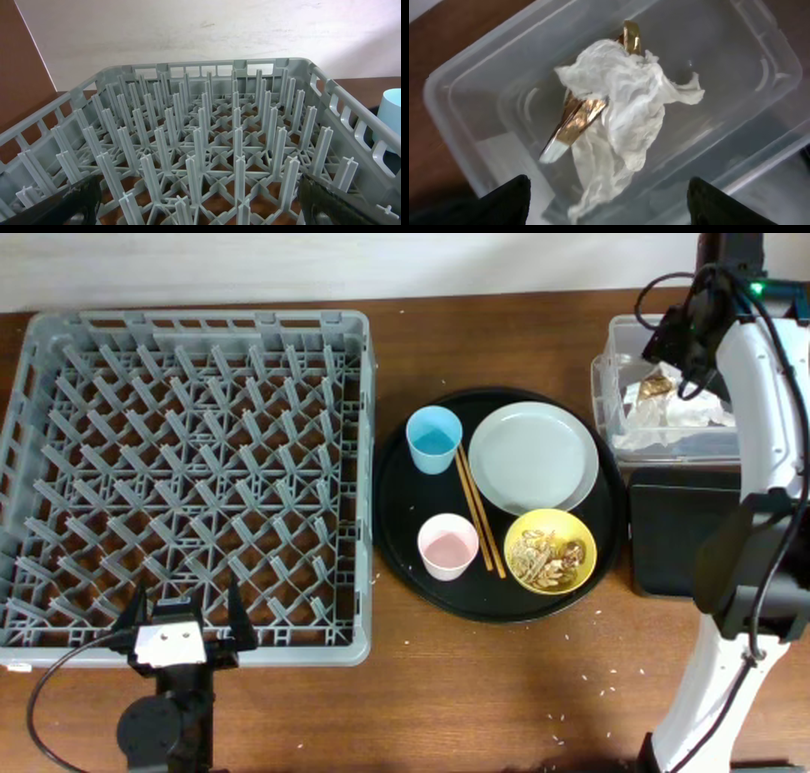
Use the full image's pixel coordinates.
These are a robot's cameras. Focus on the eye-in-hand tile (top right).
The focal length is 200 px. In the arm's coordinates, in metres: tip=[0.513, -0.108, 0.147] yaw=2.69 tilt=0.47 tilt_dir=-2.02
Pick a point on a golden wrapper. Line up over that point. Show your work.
Golden wrapper: pixel (578, 119)
Spot straight below the gripper: (608, 149)
Gap right in the image ≈ -0.030 m
Gap up in the image ≈ 0.031 m
Image right, in the arm's axes = (cos(yaw), sin(yaw)) = (cos(2.69), sin(2.69)) = (-0.900, 0.436)
Image up, in the arm's axes = (-sin(yaw), cos(yaw)) = (-0.436, -0.900)
Move = gap right · image right + gap up · image up = -0.030 · (-0.900, 0.436) + 0.031 · (-0.436, -0.900) = (0.013, -0.041) m
Goal = tip + move = (0.513, -0.108) + (0.013, -0.041) = (0.526, -0.149) m
Length of the move = √(0.013² + (-0.041)²) = 0.043 m
Lined up already (within 0.02 m)? 0.043 ≥ 0.02, so no
